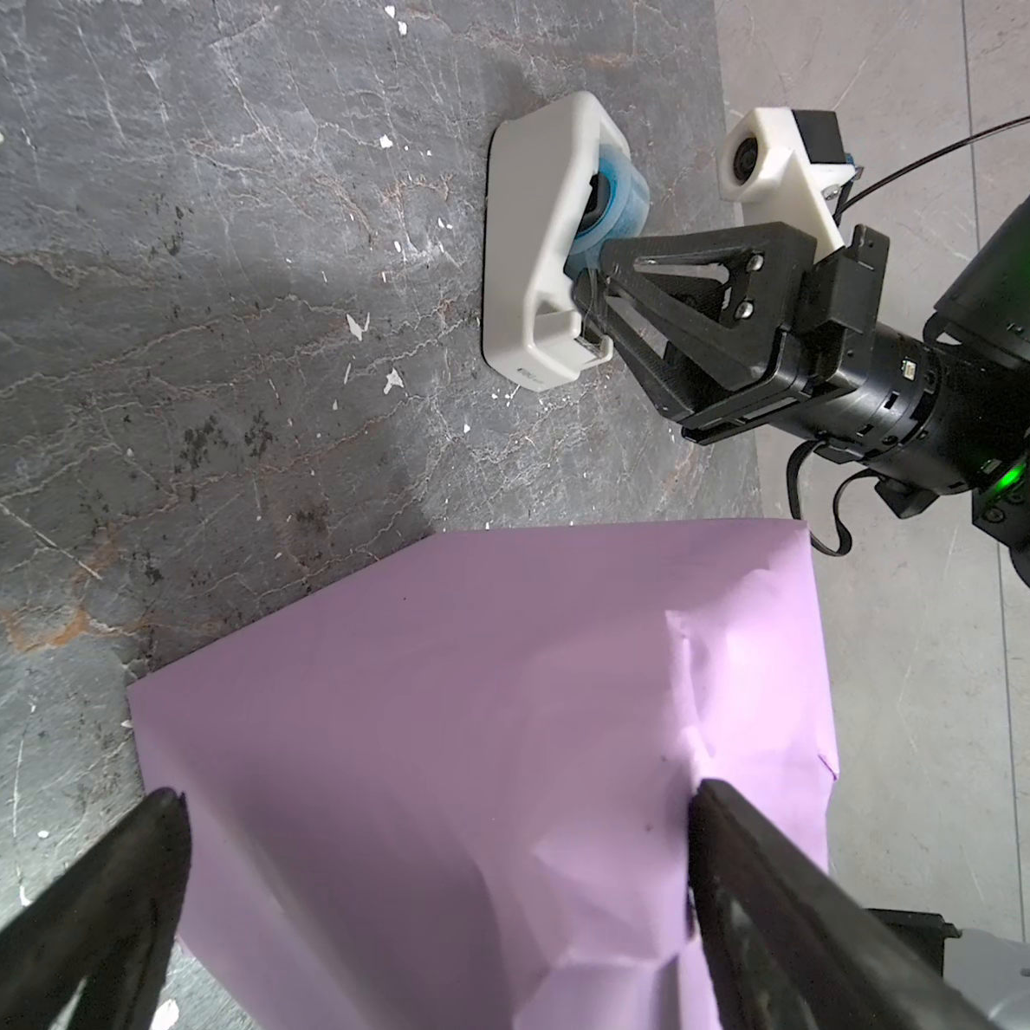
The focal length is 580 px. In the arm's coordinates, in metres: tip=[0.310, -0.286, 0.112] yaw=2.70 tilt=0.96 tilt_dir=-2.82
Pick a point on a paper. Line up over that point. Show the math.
Paper: at (442, 748)
Going straight down, the gripper lands at: (432, 827)
Offset right in the image ~ -0.003 m
Offset up in the image ~ 0.013 m
Image right, in the arm's axes = (cos(yaw), sin(yaw)) = (cos(2.70), sin(2.70)) = (-0.904, 0.427)
Image up, in the arm's axes = (-sin(yaw), cos(yaw)) = (-0.427, -0.904)
Move = offset right * image right + offset up * image up = -0.003 * (-0.904, 0.427) + 0.013 * (-0.427, -0.904) = (-0.003, -0.013) m
Target = tip + move = (0.310, -0.286) + (-0.003, -0.013) = (0.307, -0.299) m
Length of the move = sqrt((-0.003)**2 + (-0.013)**2) = 0.013 m
Lined up to begin with (within 0.02 m)? 0.013 < 0.02, so yes
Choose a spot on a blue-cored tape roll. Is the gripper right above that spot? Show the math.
Blue-cored tape roll: at (621, 197)
Going straight down, the gripper lands at: (432, 827)
Offset right in the image ~ 0.154 m
Offset up in the image ~ 0.193 m
Image right, in the arm's axes = (cos(yaw), sin(yaw)) = (cos(2.70), sin(2.70)) = (-0.904, 0.427)
Image up, in the arm's axes = (-sin(yaw), cos(yaw)) = (-0.427, -0.904)
Move = offset right * image right + offset up * image up = 0.154 * (-0.904, 0.427) + 0.193 * (-0.427, -0.904) = (-0.222, -0.109) m
Target = tip + move = (0.310, -0.286) + (-0.222, -0.109) = (0.088, -0.395) m
Length of the move = sqrt((-0.222)**2 + (-0.109)**2) = 0.247 m
Lined up (within 0.02 m)? 0.247 >= 0.02, so no
